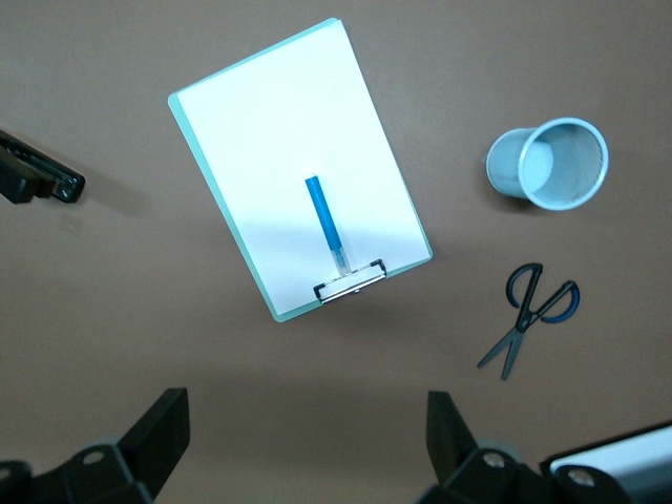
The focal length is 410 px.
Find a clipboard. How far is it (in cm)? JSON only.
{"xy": [264, 116], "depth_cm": 48.2}
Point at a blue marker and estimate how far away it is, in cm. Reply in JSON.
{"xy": [324, 222], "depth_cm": 49.7}
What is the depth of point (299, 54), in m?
0.469
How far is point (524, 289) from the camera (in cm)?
52.2
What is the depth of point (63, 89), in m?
0.479
